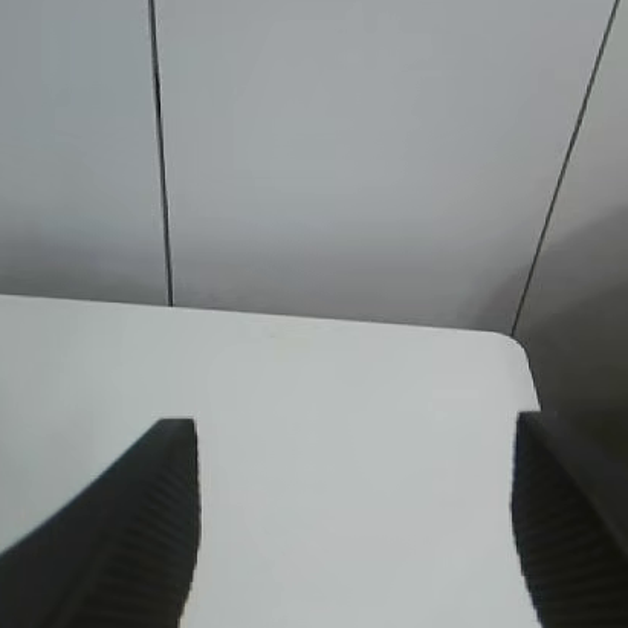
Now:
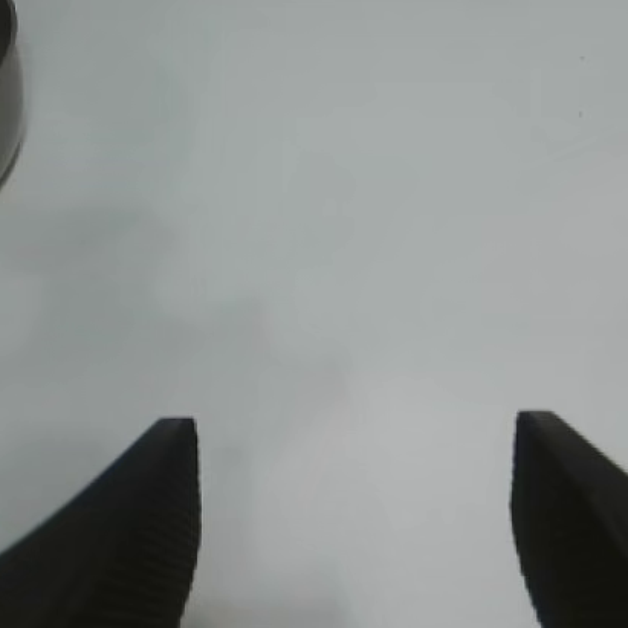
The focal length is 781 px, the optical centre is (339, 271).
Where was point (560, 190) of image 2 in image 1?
[402, 576]
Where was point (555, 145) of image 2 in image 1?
[399, 529]
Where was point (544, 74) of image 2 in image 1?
[390, 456]
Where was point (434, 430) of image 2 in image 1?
out of view
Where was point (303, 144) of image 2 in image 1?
hidden
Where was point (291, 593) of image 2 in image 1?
out of view
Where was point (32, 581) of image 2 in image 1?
on the gripper
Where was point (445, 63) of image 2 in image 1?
[310, 444]
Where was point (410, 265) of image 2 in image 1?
out of view
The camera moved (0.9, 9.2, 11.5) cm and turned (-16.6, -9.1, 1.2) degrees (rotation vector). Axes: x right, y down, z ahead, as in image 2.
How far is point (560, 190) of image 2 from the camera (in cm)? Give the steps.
In image 1: (402, 576)
Lens distortion: small
Corrected for the turn = (402, 576) rotated by (16.6, 9.1, -1.2) degrees = (526, 337)
Shift in y = 337 − 190 = 147 px
Pixels from centre = 337 − 271 = 66 px
Depth = (focal length × move down − pixels from centre × move ahead) / shift = (781 × 9.2 − 66 × 11.5) / 147 = (7185.2 − 759) / 147 = 6426.2 / 147 = 43.7 cm
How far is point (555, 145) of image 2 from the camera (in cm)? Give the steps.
In image 1: (399, 529)
Lens distortion: small
Corrected for the turn = (399, 529) rotated by (16.6, 9.1, -1.2) degrees = (524, 294)
Shift in y = 294 − 145 = 149 px
Pixels from centre = 294 − 271 = 23 px
Depth = (focal length × move down − pixels from centre × move ahead) / shift = (781 × 9.2 − 23 × 11.5) / 149 = (7185.2 − 264.5) / 149 = 6920.7 / 149 = 46.4 cm
